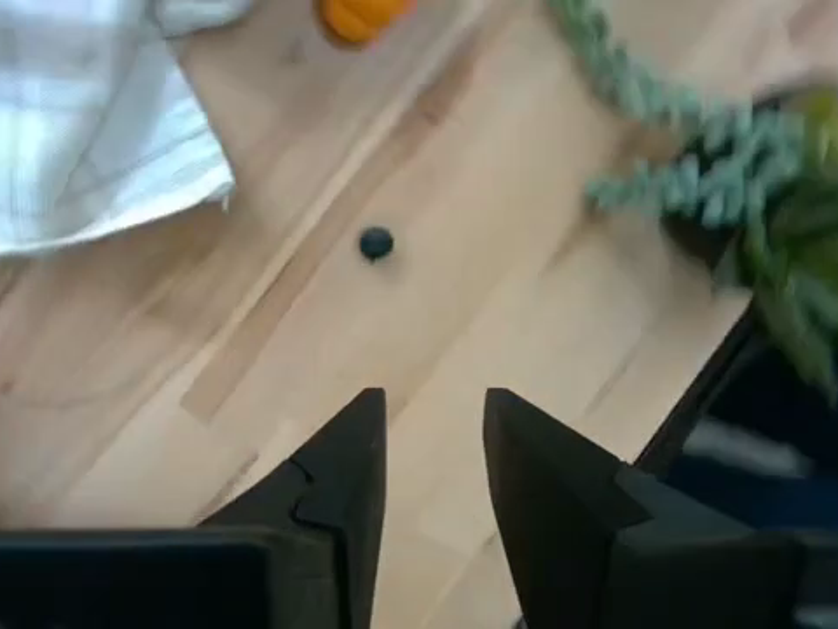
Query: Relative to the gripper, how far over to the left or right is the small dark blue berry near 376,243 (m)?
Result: Left by 0.018 meters.
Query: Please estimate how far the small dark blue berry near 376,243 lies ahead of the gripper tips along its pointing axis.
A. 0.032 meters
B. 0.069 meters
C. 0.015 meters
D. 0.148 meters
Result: D
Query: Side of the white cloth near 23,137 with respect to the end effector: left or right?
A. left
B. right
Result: A
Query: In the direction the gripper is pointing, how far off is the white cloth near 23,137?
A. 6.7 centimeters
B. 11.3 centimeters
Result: B
